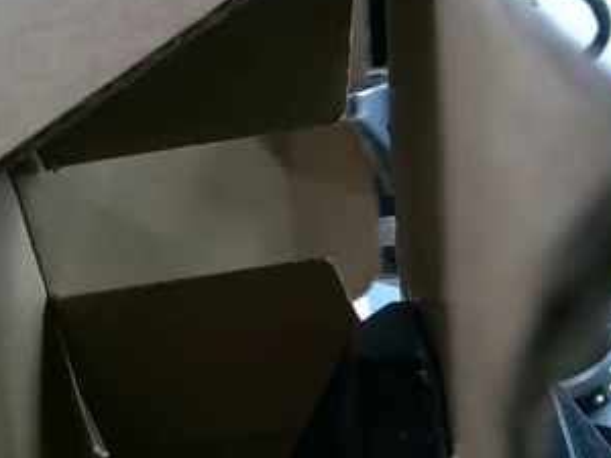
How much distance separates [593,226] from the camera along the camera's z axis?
0.057 m

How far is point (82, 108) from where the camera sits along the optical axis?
0.054 meters

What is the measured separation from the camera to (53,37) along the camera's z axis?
54mm

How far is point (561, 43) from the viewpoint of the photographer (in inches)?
2.50

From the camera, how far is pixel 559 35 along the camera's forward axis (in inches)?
2.52
